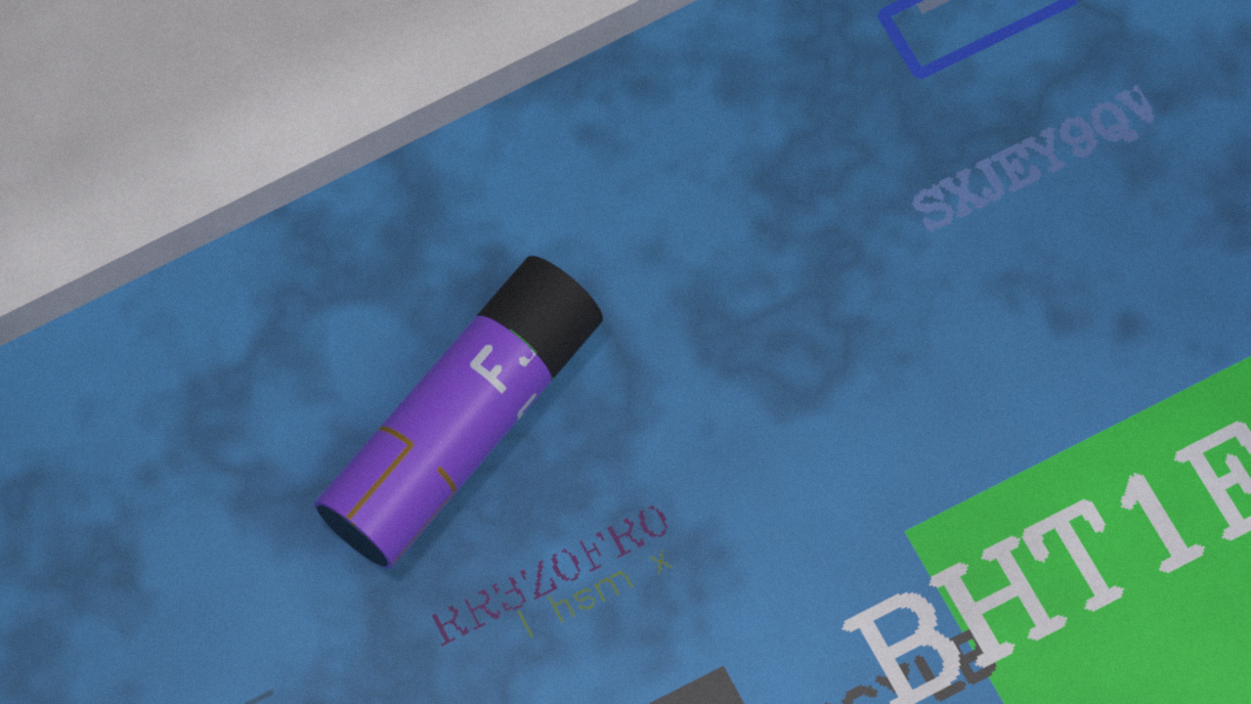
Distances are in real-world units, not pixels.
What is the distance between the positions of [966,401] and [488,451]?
4.01 inches

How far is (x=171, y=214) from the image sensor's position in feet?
2.454

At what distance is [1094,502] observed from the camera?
0.733 meters

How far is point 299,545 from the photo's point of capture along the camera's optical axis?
2.408 ft

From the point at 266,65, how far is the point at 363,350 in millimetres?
66

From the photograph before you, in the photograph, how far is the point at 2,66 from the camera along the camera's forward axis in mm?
762

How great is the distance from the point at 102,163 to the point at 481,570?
12.1 cm

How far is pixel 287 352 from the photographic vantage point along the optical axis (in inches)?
29.53

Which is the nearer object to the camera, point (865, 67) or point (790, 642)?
point (790, 642)

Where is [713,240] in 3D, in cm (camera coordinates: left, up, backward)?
(-1.9, 2.4, -75.7)

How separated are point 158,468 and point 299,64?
0.306ft

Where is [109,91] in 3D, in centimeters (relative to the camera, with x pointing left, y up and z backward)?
(11.1, 5.6, -75.9)

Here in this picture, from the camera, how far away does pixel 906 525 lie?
732 millimetres

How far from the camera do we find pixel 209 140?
2.474 feet

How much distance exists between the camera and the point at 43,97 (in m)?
0.759
